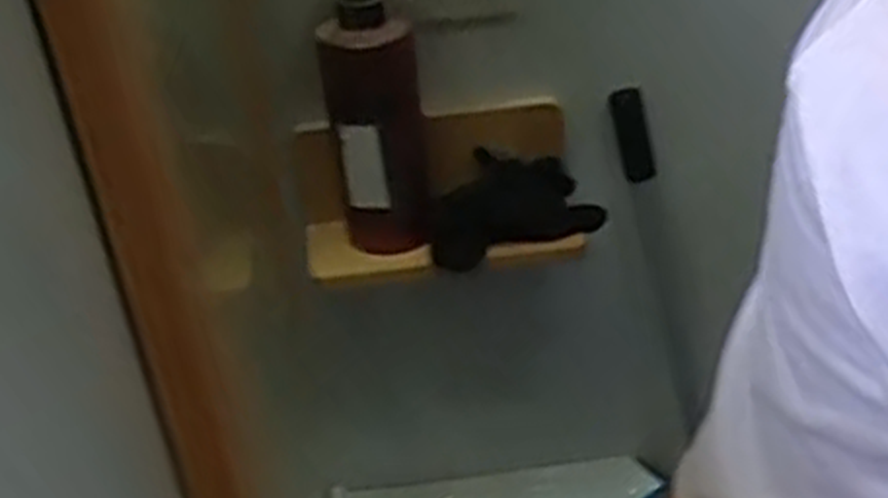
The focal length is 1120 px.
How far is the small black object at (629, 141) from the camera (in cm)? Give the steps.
Endpoints: (622, 87), (643, 182)
Real size ≈ 8.3 cm
Size in pixels = sqrt((643 - 622)^2 + (182 - 87)^2) = 97 px
Depth = focal length * real size / size in pixels = 1120 * 8.3 / 97 = 95.8 cm
